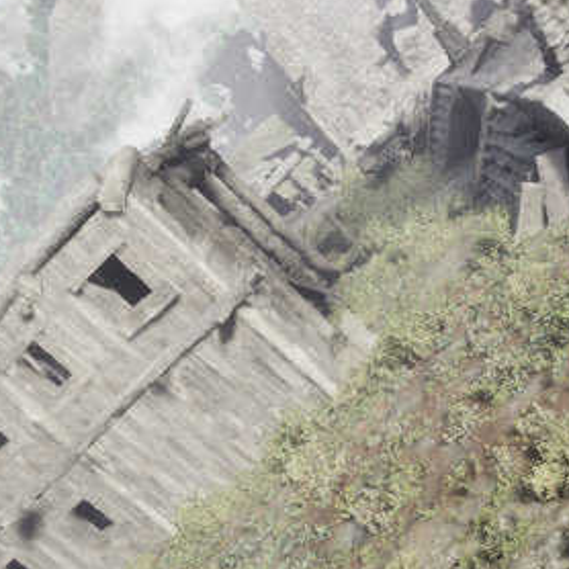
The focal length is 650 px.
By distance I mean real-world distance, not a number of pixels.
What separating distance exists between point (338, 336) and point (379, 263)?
2.66 meters

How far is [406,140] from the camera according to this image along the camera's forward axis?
23.8m

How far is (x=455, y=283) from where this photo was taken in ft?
38.0

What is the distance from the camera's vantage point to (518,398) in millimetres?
7674

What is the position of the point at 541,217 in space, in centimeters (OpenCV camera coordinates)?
(428, -104, 1101)

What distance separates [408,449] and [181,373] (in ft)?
16.5

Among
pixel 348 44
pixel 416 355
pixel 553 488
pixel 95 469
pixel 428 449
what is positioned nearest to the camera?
pixel 553 488

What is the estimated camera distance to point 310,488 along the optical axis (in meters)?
9.94

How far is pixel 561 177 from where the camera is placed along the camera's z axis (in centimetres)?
1058

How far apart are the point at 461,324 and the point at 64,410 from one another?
764cm

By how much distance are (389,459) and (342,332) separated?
471 cm

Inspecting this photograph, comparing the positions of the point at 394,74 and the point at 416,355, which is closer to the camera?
the point at 416,355

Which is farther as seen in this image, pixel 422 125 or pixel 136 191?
pixel 422 125

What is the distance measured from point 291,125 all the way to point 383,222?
2918 centimetres

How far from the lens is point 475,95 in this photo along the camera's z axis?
52.4 ft

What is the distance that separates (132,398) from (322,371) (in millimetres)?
3610

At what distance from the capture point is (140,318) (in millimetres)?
11843

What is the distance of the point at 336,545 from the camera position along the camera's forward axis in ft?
25.7

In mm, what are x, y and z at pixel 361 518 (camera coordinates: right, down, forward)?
(1009, 3083, 8165)

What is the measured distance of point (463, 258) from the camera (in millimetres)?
12688

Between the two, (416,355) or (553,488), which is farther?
(416,355)

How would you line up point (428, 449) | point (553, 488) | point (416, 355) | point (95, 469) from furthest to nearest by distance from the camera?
point (95, 469) > point (416, 355) > point (428, 449) > point (553, 488)

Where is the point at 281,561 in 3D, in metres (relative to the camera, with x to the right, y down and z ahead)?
(-0.05, 3.99, 8.88)
